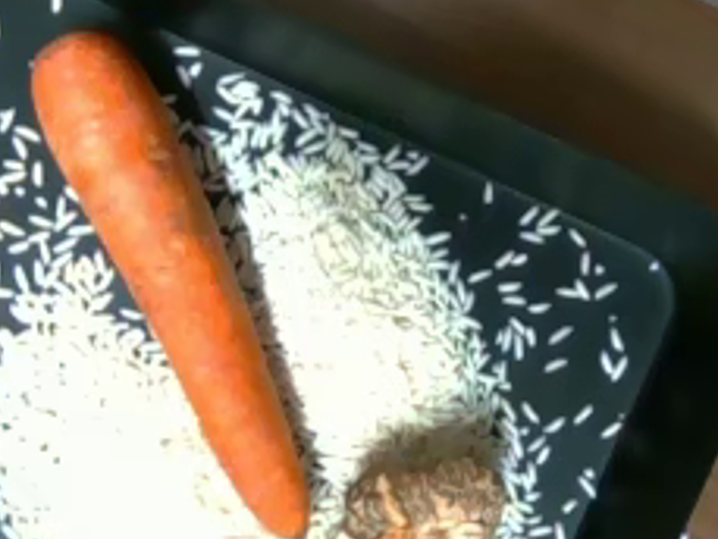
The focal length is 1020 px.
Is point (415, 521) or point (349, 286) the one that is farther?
point (349, 286)

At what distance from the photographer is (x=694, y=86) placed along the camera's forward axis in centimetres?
27.9

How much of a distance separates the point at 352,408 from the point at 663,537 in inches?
3.37

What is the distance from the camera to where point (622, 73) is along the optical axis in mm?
278

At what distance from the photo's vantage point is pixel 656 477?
0.852 feet

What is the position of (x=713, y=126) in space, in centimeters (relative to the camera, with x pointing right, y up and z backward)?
(9.9, 4.0, -27.9)

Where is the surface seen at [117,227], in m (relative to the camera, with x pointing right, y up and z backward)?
(-0.057, 0.010, -0.247)

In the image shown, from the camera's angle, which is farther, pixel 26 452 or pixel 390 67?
pixel 26 452

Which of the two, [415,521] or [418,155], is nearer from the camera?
[415,521]

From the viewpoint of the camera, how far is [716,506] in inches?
10.95

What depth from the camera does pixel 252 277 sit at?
270 mm

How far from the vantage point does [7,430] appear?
26.9 cm

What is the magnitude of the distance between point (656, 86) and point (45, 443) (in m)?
0.19

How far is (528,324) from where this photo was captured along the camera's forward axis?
0.27 metres

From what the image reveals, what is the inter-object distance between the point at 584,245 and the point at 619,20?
6.3 centimetres

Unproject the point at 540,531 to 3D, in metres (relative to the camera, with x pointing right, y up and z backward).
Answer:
(0.050, -0.071, -0.274)

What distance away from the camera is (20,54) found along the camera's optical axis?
0.880ft

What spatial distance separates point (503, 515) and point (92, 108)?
0.488 ft

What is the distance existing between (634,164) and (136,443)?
0.504 ft

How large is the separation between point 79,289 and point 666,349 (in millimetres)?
157

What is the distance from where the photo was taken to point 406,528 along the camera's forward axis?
25.1cm
